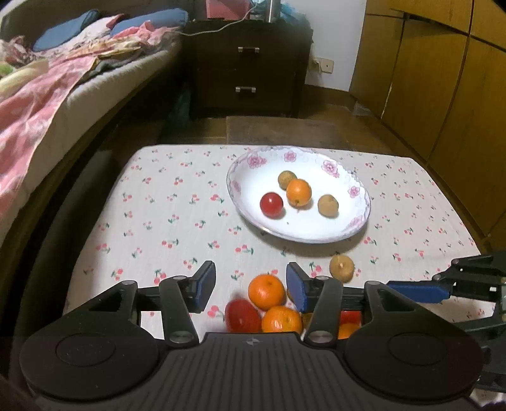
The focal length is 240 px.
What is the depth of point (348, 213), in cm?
28.2
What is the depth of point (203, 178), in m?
0.33
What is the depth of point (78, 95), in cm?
21.0
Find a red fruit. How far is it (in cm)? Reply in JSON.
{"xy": [242, 316], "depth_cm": 17.5}
